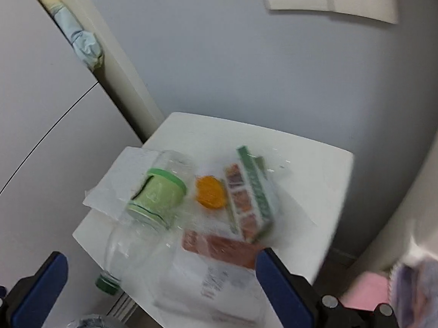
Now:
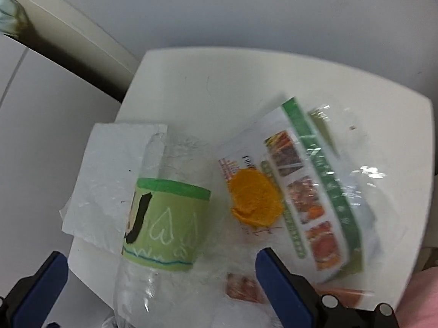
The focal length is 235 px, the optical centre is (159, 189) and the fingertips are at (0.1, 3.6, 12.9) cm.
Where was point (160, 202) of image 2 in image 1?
[157, 179]
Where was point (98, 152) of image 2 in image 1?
[124, 161]
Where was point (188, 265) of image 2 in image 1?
[162, 220]
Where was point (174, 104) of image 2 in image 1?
[179, 145]
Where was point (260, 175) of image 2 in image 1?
[216, 181]
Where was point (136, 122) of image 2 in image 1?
[153, 150]
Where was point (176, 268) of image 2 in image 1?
[156, 218]
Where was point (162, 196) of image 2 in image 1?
[159, 177]
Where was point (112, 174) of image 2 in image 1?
[129, 174]
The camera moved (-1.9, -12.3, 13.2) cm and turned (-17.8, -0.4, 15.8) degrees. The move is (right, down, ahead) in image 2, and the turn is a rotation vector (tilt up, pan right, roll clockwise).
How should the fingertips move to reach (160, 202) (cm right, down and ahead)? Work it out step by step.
Match in image 1: (157, 179)
Lens distortion: small
Corrected for the turn = (157, 179) rotated by (17.8, 0.4, -15.8) degrees = (145, 104)
Parallax in y = 104 - 202 = -98 px
Pixels from centre = 104 - 189 = -85 px
Depth = (focal length * move down - pixels from centre * move ahead) / parallax = (235 * (-12.3) - (-85) * 13.2) / (-98) = (-2890.5 - (-1122)) / (-98) = -1768.5 / (-98) = 18.0 cm
Right of the camera = (x - centre x) * depth / focal length = (160 - 159) * 18.0 / 235 = 0.1 cm
Down from the camera = (y - centre y) * depth / focal length = (202 - 189) * 18.0 / 235 = 1.0 cm
Offset = (right, down, depth) - fingertips = (0.1, 1.0, 18.0) - (0.1, 3.6, 12.9) = (0.0, -2.6, 5.1) cm
Between the fingers? no
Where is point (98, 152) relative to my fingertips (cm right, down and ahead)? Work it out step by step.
Match in image 1: (124, 161)
Lens distortion: small
Corrected for the turn = (124, 161) rotated by (17.8, 0.4, -15.8) degrees = (105, 94)
Parallax in y = 94 - 152 = -58 px
Pixels from centre = 94 - 189 = -95 px
Depth = (focal length * move down - pixels from centre * move ahead) / parallax = (235 * (-12.3) - (-95) * 13.2) / (-58) = (-2890.5 - (-1254)) / (-58) = -1636.5 / (-58) = 28.2 cm
Right of the camera ≈ -7.6 cm
Down from the camera ≈ -4.6 cm
Offset = (right, down, depth) - fingertips = (-7.6, -4.6, 28.2) - (0.1, 3.6, 12.9) = (-7.7, -8.2, 15.3) cm
Between the fingers? no
